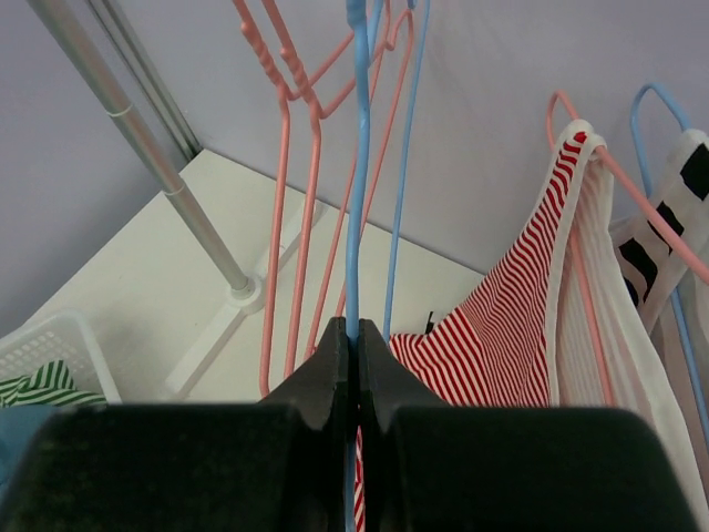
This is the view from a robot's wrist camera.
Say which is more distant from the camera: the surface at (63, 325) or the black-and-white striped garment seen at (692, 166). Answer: The surface at (63, 325), it's more distant.
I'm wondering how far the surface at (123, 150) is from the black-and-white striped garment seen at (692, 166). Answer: Best guess: 79.0 cm.
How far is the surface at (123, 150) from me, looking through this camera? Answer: The depth is 73.8 cm.
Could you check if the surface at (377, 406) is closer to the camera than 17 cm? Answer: Yes
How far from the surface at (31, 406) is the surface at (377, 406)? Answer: They're about 55.6 cm apart.
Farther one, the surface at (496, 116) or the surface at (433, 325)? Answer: My answer is the surface at (433, 325).
